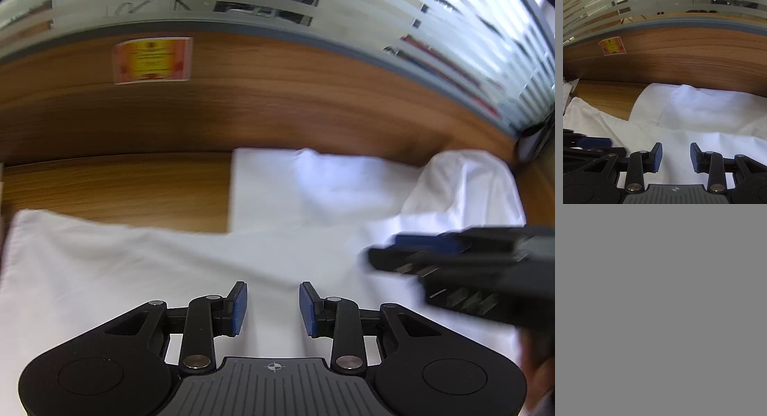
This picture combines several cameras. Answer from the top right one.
Distance from camera to the raised wooden back panel seen at x=699, y=60: does it exceed 20 cm?
1) Yes
2) No
Answer:
1)
Distance from camera to pixel x=581, y=121: does it exceed 69 cm?
1) No
2) Yes
Answer:
1)
Distance from camera to pixel x=718, y=38: does it exceed 9 cm?
1) Yes
2) No
Answer:
1)
Distance from camera to pixel x=574, y=56: does it exceed 80 cm?
1) Yes
2) No
Answer:
2)
Distance from camera to pixel x=760, y=97: does it exceed 11 cm?
1) Yes
2) No
Answer:
1)
